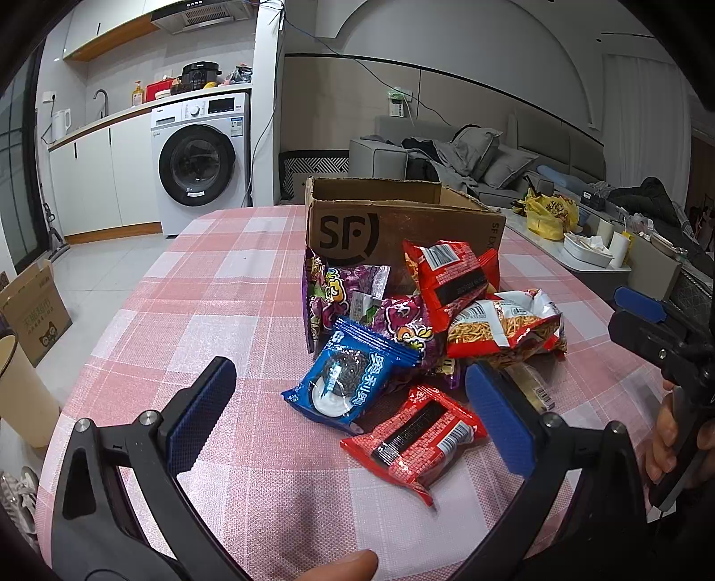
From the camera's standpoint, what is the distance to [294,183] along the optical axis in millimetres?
2522

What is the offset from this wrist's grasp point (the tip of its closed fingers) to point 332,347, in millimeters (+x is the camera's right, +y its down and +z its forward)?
(-15, 21, 104)

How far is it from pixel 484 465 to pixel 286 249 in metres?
0.483

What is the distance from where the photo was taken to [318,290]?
0.988ft

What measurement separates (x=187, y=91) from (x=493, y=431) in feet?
8.438

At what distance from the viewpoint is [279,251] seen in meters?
0.521

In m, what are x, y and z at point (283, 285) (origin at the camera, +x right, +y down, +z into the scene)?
(-0.102, 0.003, 0.418)

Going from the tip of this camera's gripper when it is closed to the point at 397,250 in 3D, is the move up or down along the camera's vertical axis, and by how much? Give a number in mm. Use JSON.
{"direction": "up", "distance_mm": 75}

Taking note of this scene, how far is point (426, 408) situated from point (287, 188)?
103.47 inches

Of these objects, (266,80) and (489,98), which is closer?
(266,80)

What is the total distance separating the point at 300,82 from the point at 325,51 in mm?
381

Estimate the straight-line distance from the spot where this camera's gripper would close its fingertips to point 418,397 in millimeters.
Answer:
123

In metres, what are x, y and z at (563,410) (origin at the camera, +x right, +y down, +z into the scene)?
(0.248, 0.147, 0.223)

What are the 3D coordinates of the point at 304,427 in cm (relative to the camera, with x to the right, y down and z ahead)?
(-4.1, 12.8, 22.1)

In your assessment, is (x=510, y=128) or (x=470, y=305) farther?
(x=510, y=128)

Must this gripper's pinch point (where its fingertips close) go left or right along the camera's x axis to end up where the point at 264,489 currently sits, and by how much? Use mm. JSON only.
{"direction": "left", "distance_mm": 67}

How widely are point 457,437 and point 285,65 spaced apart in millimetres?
2714

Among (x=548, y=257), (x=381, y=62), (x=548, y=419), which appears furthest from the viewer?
(x=381, y=62)

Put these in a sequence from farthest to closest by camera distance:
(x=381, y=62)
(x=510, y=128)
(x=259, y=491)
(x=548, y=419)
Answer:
(x=510, y=128) > (x=381, y=62) > (x=259, y=491) > (x=548, y=419)

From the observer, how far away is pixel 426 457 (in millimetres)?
168

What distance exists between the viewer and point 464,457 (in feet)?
0.643

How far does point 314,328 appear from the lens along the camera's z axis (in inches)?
11.38

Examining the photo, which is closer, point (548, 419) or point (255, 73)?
point (548, 419)

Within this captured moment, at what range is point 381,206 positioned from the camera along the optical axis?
0.311 m

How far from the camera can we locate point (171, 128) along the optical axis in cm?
153.2

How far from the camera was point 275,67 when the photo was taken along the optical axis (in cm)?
147.6

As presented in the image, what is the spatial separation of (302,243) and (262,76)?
173.0 centimetres
